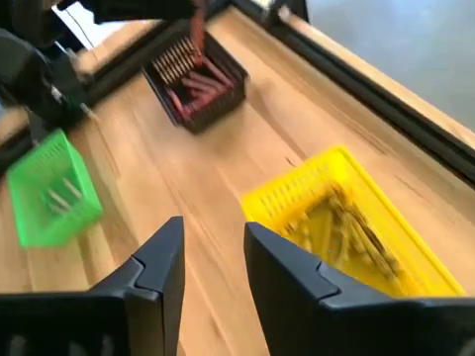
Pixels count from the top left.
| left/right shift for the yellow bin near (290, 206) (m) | 0.09 to the right |
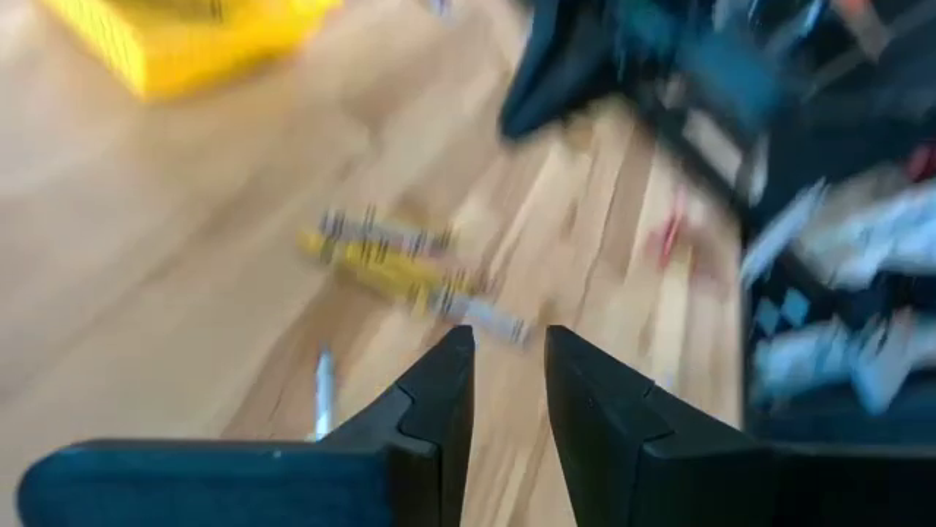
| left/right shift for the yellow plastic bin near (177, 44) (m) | 0.16 to the left |
